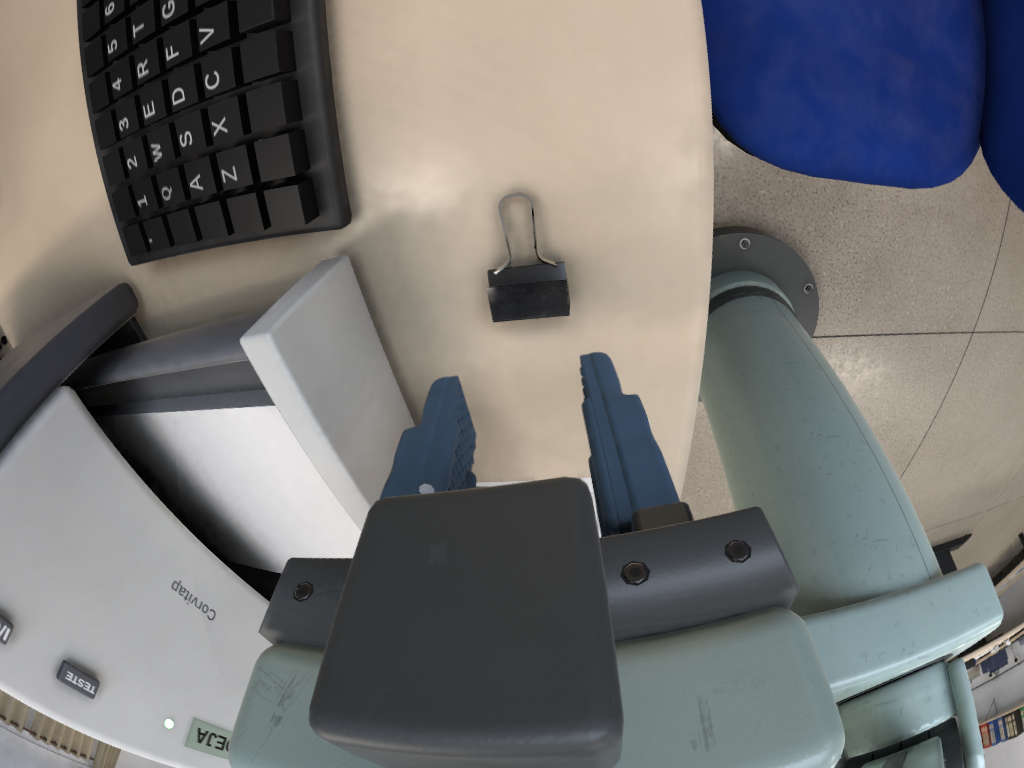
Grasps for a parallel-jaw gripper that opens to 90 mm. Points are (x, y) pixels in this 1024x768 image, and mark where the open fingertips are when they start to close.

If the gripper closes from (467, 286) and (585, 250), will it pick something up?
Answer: Yes

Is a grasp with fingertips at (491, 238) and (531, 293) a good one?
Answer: No

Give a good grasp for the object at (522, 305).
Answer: [[443, 278], [615, 273]]

